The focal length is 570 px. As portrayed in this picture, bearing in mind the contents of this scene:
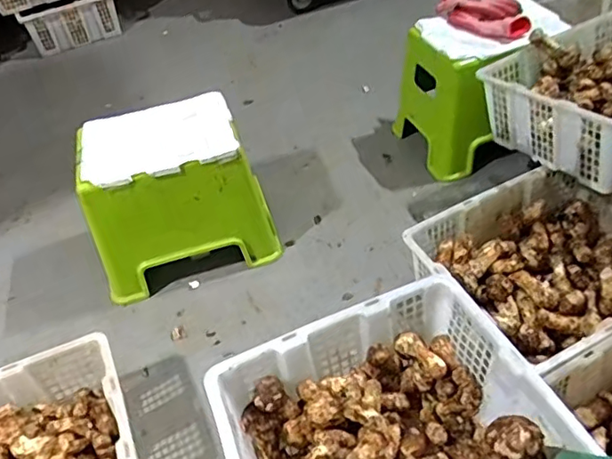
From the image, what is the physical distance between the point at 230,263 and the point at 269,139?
0.464 m

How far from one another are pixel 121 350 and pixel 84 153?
38.9 cm

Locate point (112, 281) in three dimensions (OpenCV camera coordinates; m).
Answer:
(-0.396, 0.106, 1.166)

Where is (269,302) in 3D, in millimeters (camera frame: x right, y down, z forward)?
(-73, 148, 1148)

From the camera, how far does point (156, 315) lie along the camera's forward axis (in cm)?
117.6

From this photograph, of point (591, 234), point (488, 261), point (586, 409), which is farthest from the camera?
point (591, 234)

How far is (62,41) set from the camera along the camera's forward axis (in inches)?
79.43

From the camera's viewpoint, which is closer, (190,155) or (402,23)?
(190,155)

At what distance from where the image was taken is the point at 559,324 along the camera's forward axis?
0.942 metres

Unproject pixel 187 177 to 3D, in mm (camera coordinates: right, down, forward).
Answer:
(-223, -98, 1068)

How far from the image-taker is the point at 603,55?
122.7 centimetres

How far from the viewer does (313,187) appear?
1406 mm

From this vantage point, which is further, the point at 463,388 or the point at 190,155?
the point at 190,155

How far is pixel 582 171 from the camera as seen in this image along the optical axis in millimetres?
1036

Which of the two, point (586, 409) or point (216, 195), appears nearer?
point (586, 409)

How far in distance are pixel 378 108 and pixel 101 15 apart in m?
1.103

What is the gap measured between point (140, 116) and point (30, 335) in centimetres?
49.4

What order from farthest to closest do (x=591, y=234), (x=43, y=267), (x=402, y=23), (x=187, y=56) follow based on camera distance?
(x=187, y=56)
(x=402, y=23)
(x=43, y=267)
(x=591, y=234)

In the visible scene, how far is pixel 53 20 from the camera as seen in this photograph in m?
1.963

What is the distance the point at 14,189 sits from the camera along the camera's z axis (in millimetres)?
1530

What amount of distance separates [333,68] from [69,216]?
86.0 cm

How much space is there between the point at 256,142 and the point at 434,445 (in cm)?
104.7

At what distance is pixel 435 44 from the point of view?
1.251 metres
